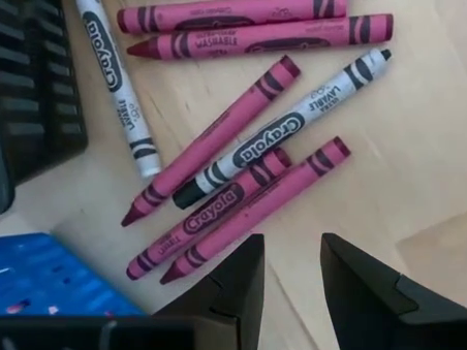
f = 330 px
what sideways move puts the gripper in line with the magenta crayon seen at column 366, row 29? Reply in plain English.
In the left-right direction, the magenta crayon seen at column 366, row 29 is displaced from the claw by 0.021 m right.
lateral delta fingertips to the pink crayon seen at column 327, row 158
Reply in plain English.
For the fingers to line up with the pink crayon seen at column 327, row 158, the hand should shift 0.010 m right.
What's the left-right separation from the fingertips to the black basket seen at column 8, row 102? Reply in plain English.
The left-right offset of the black basket seen at column 8, row 102 with respect to the end effector is 0.081 m left.
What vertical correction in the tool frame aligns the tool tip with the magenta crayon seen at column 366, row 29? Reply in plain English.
The up/down move of the end effector in its own frame that lines it up with the magenta crayon seen at column 366, row 29 is 0.066 m up.
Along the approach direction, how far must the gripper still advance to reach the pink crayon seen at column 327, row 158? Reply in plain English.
The gripper's remaining advance to be level with the pink crayon seen at column 327, row 158 is 0.015 m.
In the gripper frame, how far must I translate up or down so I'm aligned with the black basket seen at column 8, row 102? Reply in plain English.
The end-effector-frame vertical offset from the gripper line to the black basket seen at column 8, row 102 comes out to 0.046 m up.
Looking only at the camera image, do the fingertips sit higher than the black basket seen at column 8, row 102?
No.
